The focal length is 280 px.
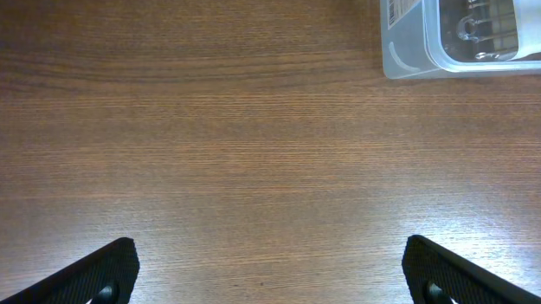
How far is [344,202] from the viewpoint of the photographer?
0.914 feet

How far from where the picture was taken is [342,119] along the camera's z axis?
27.2cm

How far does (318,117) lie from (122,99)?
18.7cm

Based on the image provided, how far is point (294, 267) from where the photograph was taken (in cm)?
28.2

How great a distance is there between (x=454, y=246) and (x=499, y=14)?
0.747 ft

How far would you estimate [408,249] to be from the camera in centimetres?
9.4

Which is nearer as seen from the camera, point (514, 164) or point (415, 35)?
point (415, 35)

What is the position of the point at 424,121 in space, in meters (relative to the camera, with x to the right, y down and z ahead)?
(0.152, -0.030, 0.275)

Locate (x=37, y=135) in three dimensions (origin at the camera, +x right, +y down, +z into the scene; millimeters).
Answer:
(-222, -16, 266)

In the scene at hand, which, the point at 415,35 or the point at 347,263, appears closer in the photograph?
the point at 415,35

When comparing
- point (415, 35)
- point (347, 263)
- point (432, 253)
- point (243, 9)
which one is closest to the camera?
point (432, 253)

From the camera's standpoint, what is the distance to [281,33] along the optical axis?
0.265m

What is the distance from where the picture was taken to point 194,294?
0.282 metres

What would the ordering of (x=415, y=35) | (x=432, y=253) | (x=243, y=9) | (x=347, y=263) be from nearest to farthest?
(x=432, y=253) < (x=415, y=35) < (x=243, y=9) < (x=347, y=263)

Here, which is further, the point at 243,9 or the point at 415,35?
the point at 243,9

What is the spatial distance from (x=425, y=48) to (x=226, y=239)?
0.232 m

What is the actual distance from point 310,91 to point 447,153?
15.1 cm

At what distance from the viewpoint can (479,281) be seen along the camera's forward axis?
0.206ft

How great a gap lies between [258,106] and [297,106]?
0.037 metres

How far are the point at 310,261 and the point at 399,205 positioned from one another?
0.106m

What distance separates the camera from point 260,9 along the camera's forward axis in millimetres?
263

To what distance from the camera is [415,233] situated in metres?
0.283

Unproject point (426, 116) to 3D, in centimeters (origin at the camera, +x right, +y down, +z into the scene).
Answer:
(15.4, -3.5, 27.4)
